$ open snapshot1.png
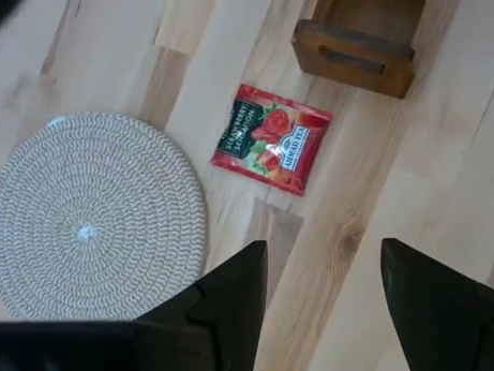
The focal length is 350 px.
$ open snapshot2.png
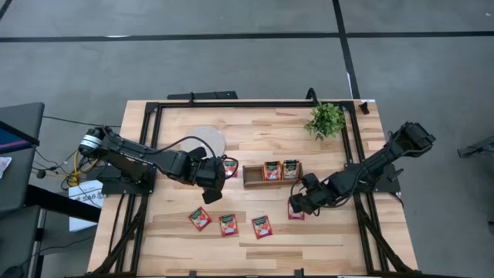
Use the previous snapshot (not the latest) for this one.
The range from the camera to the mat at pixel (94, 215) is 27 centimeters.
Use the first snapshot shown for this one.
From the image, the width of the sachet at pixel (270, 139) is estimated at 7 centimeters.
